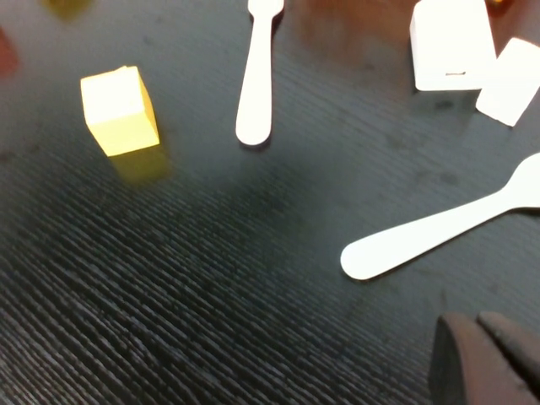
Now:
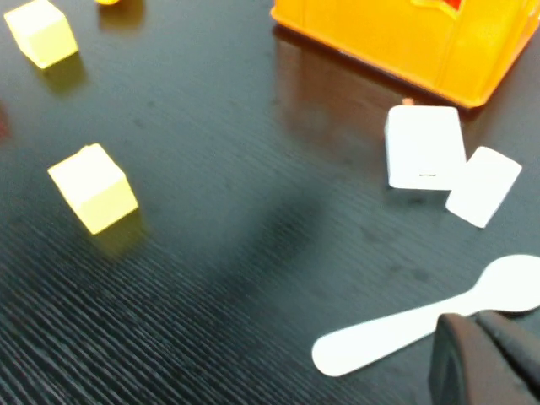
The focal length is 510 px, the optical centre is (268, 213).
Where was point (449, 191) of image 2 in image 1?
[479, 91]
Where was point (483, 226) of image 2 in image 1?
[514, 124]
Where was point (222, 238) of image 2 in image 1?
[242, 154]
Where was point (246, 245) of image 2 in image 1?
[267, 159]
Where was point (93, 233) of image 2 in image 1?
[110, 155]
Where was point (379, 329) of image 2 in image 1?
[407, 234]
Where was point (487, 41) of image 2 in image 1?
out of view
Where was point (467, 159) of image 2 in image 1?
[497, 55]
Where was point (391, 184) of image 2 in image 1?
[417, 87]
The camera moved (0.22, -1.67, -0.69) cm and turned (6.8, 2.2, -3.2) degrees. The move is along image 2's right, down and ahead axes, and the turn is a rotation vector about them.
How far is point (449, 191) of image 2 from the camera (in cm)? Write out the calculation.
Match in image 1: (479, 91)
Lens distortion: small
With the camera's turn undone = (479, 91) rotated by (-6.8, -2.2, 3.2) degrees = (457, 166)
Disparity in y = 166 − 191 = -25 px
Pixels from centre = 166 − 213 = -47 px
Depth = (focal length × move down − pixels from centre × move ahead) / disparity = (510 × (-1.67) − (-47) × (-0.69)) / (-25) = (-851.7 − 32.43) / (-25) = -884.13 / (-25) = 35.4 cm
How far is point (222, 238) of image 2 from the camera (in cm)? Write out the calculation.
Match in image 1: (242, 154)
Lens distortion: small
With the camera's turn undone = (242, 154) rotated by (-6.8, -2.2, 3.2) degrees = (224, 213)
Disparity in y = 213 − 238 = -25 px
Pixels from centre = 213 − 213 = 0 px
Depth = (focal length × move down − pixels from centre × move ahead) / disparity = (510 × (-1.67) − 0 × (-0.69)) / (-25) = (-851.7 − 0) / (-25) = -851.7 / (-25) = 34.1 cm
